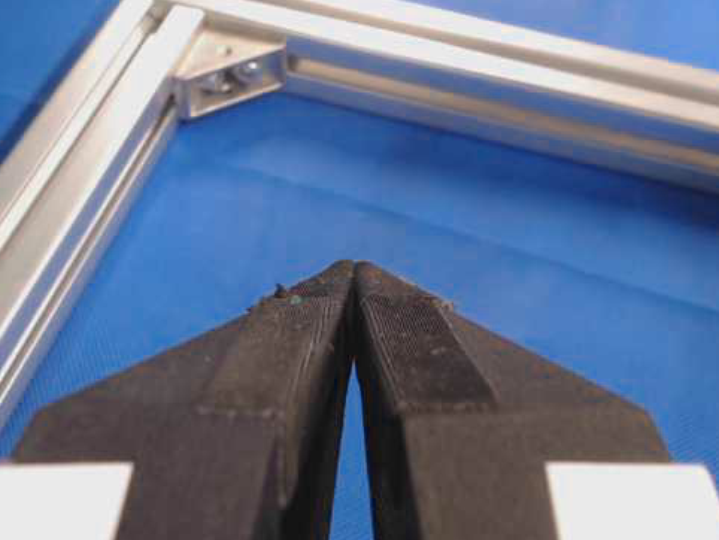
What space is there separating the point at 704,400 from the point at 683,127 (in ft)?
0.30

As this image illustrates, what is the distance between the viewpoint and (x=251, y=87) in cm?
33.1

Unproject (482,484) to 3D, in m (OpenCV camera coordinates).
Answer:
(0.009, 0.015, 0.069)

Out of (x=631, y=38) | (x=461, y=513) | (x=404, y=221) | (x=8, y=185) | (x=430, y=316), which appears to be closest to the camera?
(x=461, y=513)

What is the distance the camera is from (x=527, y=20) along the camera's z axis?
37.8 centimetres

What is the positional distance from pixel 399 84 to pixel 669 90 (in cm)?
9.1

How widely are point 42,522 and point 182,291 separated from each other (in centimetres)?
21.9

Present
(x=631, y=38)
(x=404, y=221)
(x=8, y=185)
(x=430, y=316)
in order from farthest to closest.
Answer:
1. (x=631, y=38)
2. (x=404, y=221)
3. (x=8, y=185)
4. (x=430, y=316)

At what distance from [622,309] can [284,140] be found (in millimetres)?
125

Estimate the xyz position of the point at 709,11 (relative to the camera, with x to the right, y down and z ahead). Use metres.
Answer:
(0.144, -0.107, 0.392)

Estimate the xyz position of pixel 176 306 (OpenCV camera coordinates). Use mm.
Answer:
(-54, 11, 279)

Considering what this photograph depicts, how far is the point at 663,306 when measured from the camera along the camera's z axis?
294 millimetres

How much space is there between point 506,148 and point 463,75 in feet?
0.10

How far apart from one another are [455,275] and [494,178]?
4.5 centimetres

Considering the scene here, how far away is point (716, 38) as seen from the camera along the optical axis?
381mm

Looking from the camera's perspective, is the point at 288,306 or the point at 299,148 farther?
the point at 299,148

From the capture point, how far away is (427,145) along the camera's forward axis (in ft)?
1.08

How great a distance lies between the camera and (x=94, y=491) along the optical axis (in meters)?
0.07

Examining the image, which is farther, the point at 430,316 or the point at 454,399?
the point at 430,316

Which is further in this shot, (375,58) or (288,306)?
(375,58)

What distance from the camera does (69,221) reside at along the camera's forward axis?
0.27 meters

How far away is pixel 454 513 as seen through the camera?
67mm

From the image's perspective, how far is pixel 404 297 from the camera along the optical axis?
127 mm
